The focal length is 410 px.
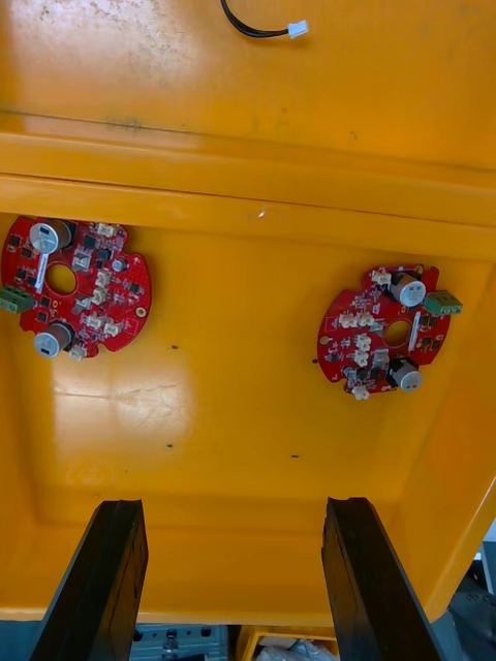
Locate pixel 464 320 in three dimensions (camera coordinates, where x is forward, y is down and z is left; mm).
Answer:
(266, 0, -149)

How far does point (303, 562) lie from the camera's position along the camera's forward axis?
1.088ft

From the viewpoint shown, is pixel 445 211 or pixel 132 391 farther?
pixel 132 391

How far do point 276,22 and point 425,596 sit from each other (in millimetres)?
382

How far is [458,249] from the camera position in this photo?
17.5cm

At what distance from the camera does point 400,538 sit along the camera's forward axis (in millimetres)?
335

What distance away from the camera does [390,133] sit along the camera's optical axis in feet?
0.70

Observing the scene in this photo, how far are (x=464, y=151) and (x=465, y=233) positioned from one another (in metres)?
0.08

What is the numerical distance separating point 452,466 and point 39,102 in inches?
13.13

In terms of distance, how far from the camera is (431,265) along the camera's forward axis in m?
0.25

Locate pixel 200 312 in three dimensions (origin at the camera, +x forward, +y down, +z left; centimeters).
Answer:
(25.5, -0.5, 2.3)

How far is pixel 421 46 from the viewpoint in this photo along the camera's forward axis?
19.7cm

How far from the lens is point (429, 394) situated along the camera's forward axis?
29.0cm

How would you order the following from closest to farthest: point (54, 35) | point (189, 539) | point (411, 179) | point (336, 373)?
point (411, 179) → point (54, 35) → point (336, 373) → point (189, 539)

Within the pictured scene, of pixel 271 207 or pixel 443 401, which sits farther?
pixel 443 401

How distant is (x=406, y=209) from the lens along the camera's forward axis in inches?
6.58

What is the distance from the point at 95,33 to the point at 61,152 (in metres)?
0.08

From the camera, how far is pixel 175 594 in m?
0.30

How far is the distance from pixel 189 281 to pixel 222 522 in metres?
0.22

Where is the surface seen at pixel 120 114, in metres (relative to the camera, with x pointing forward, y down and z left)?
(0.206, -0.106, 0.060)

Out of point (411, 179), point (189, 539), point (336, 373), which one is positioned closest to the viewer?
point (411, 179)

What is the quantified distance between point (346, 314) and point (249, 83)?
5.35 inches

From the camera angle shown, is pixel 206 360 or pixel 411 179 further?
pixel 206 360
